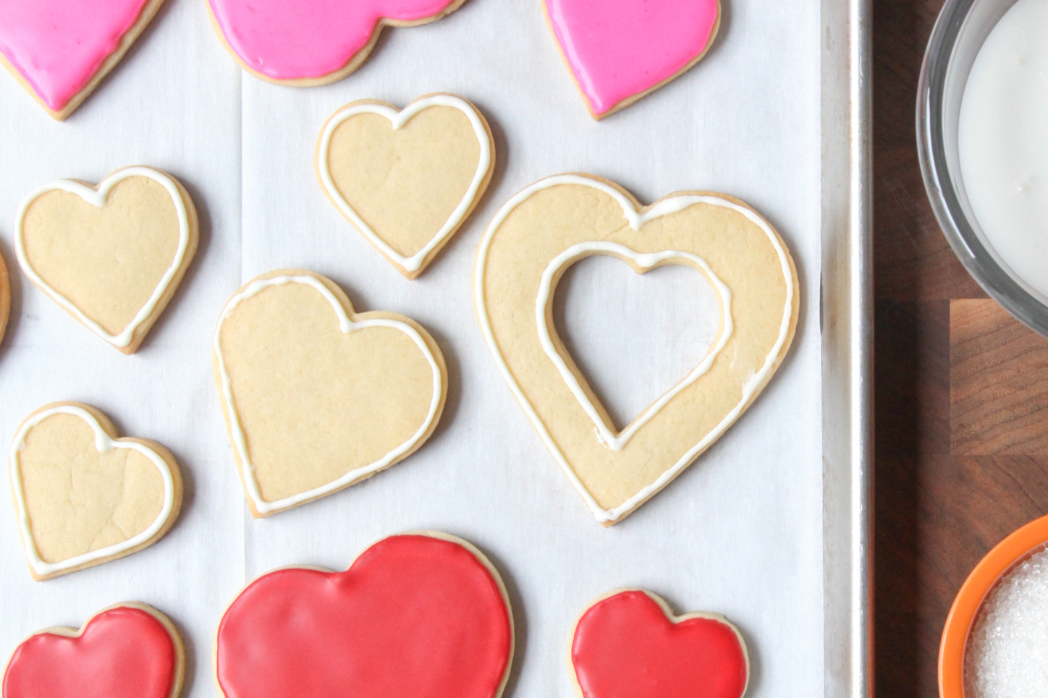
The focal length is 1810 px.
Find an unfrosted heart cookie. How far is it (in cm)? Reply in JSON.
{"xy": [641, 246], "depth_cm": 38.5}
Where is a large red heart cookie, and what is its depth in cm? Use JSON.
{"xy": [373, 675], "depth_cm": 38.2}
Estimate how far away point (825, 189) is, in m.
0.387
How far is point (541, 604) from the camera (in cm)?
38.8
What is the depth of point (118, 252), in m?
0.384
